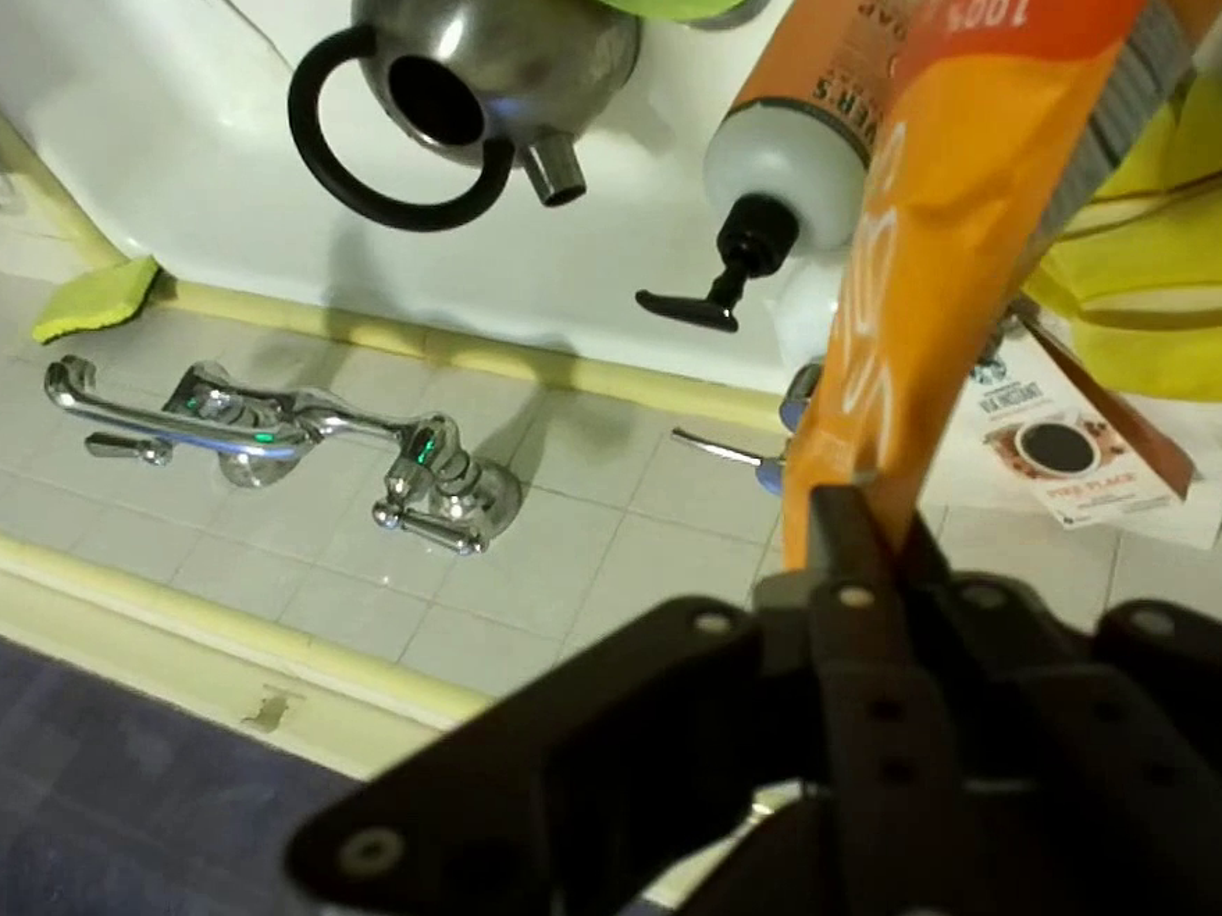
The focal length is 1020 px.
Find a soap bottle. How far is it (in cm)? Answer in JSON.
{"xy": [790, 150], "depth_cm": 37.9}
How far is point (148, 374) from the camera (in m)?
0.93
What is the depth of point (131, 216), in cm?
93.6
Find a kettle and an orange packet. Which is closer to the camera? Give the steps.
Kettle: at (492, 50), depth: about 64.9 cm
Orange packet: at (969, 185), depth: about 14.5 cm
Comparison: 14.5 < 64.9
Closer: orange packet
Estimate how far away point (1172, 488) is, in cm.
58.8
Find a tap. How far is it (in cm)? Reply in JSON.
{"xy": [449, 502], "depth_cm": 72.7}
